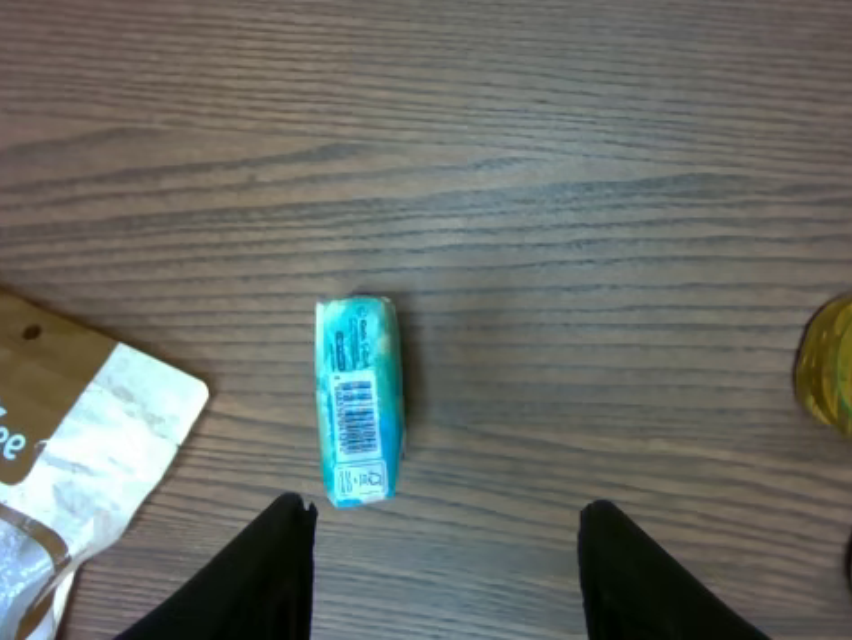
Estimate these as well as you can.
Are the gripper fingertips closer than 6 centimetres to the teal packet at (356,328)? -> Nope
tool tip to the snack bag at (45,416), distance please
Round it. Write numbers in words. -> Twenty-two centimetres
